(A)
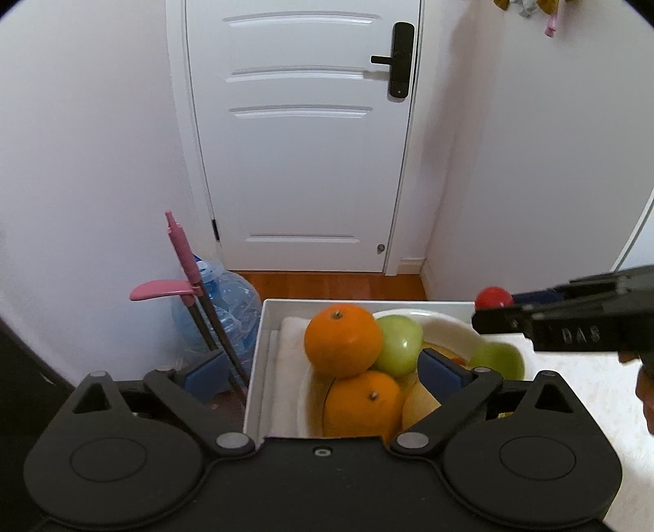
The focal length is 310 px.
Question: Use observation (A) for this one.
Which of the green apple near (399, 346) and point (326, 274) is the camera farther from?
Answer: point (326, 274)

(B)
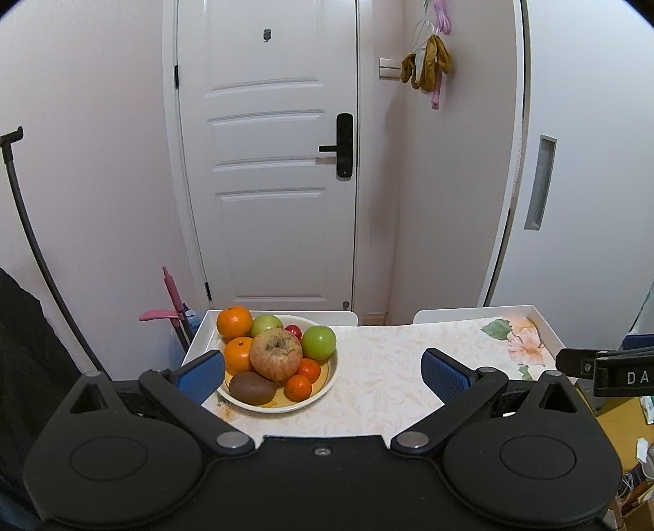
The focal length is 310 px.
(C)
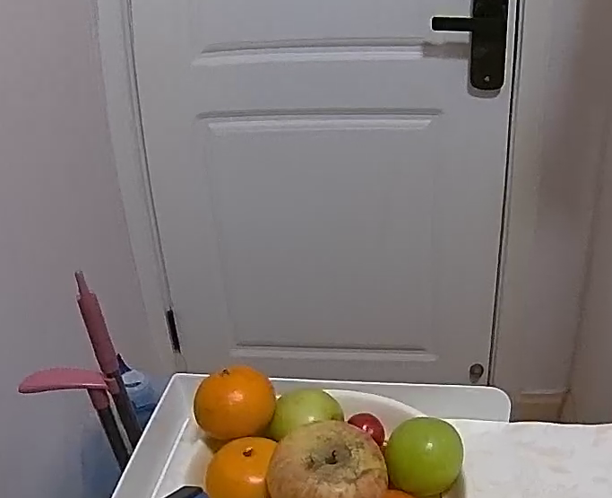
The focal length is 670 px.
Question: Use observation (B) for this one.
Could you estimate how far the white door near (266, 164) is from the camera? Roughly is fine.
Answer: 49 inches

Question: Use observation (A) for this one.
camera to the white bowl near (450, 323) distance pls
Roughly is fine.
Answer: 11 inches

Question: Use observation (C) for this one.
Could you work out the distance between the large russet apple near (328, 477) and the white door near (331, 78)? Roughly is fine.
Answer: 41 inches

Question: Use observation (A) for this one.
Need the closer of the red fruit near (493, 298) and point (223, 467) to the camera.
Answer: point (223, 467)

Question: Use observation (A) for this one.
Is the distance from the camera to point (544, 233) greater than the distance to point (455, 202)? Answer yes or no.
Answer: no

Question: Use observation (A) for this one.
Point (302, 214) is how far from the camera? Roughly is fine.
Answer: 49 inches

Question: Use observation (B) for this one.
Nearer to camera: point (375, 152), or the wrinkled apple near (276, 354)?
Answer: the wrinkled apple near (276, 354)

